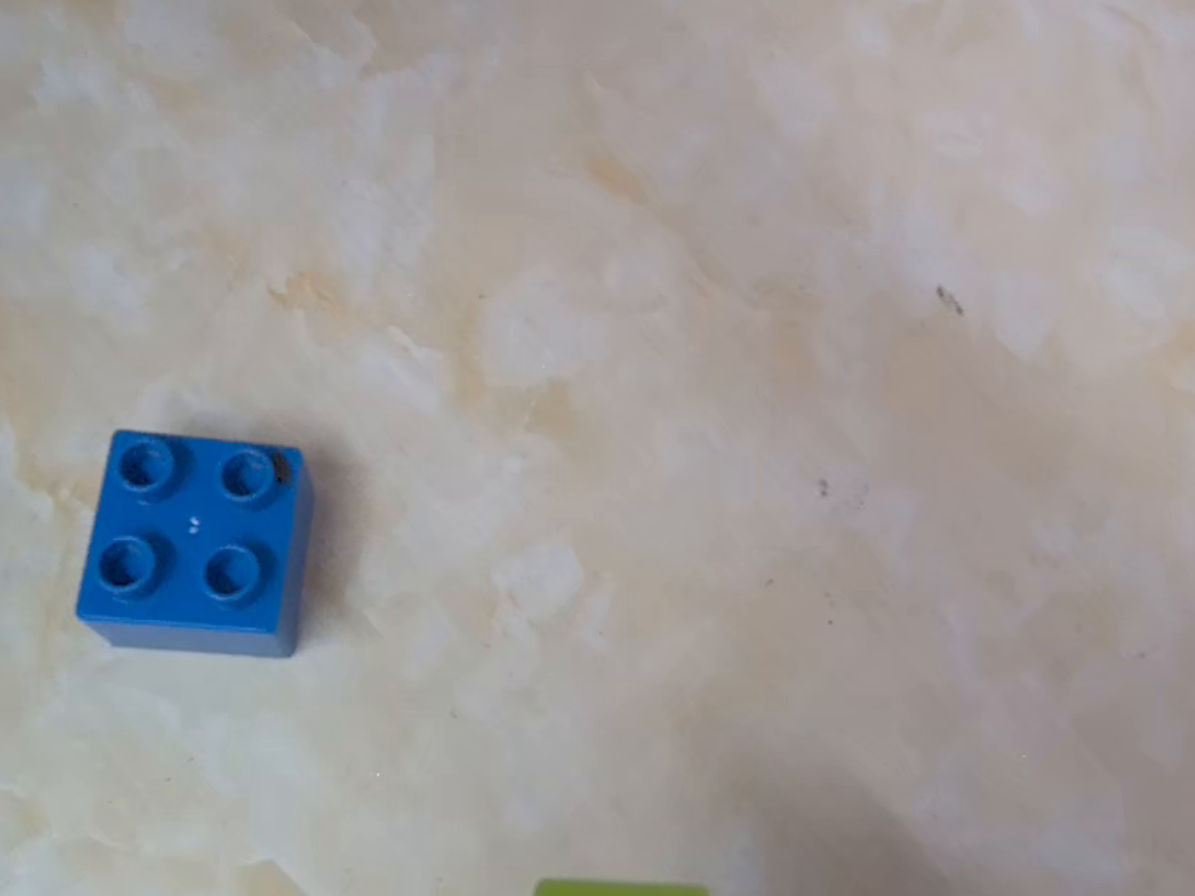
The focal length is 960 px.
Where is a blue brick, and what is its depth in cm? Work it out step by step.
Position in the image: (199, 529)
Edge pixels: (92, 534), (307, 558)
Apparent size = sqrt((307 - 92)**2 + (558 - 534)**2) = 216 px
True size ~ 3.5 cm
Depth = focal length * true size / apparent size = 960 * 3.5 / 216 = 15.6 cm
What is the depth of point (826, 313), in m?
0.222
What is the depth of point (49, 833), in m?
0.163
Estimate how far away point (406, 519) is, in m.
0.190
